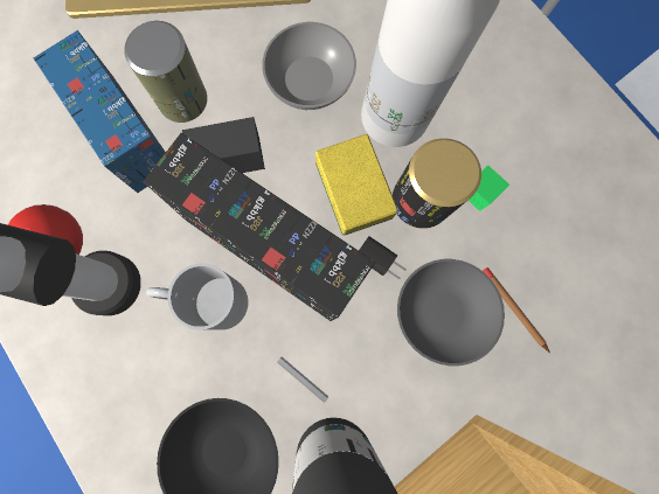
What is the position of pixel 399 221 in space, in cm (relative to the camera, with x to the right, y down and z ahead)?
(8.5, -3.2, 59.0)

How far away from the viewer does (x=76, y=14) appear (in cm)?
61.2

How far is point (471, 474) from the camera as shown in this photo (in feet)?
1.74

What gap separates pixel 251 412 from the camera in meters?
0.51

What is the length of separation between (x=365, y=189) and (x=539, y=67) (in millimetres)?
296

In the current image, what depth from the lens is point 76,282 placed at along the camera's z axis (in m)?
0.43

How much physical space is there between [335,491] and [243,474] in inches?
10.13

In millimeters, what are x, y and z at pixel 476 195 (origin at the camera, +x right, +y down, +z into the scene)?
(174, -61, 574)

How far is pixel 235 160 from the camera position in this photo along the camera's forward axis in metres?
0.55

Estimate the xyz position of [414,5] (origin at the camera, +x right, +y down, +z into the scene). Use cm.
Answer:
(6.6, -18.9, 37.1)

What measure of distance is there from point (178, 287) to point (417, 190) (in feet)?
0.87

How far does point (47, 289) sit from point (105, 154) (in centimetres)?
17.6

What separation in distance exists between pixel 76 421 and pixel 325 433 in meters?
0.30

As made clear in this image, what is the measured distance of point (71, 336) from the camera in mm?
547

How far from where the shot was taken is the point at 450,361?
0.53 meters

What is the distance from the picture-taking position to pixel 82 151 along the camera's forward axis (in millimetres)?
589

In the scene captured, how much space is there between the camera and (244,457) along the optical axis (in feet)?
1.74
